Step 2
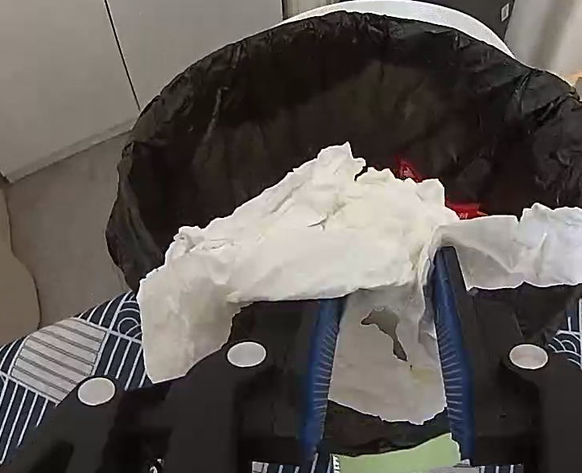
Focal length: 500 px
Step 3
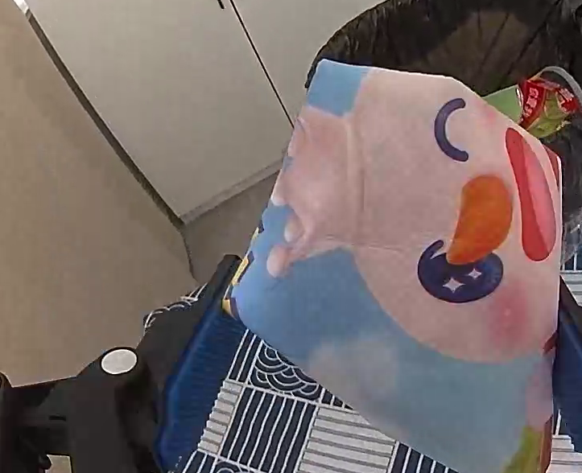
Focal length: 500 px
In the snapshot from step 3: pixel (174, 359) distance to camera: 84 mm.
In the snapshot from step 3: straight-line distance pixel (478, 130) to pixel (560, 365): 49 mm.
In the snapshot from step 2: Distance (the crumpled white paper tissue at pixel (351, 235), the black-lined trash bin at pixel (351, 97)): 254 mm.
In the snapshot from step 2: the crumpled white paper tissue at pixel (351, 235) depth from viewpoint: 112 mm.
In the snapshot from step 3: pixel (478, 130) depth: 84 mm.
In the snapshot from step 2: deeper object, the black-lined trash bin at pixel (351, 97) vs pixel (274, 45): The black-lined trash bin at pixel (351, 97).
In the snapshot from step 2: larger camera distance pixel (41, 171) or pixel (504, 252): Pixel (41, 171).
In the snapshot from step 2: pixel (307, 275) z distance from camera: 104 mm.
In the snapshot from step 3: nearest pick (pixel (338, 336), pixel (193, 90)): Pixel (338, 336).
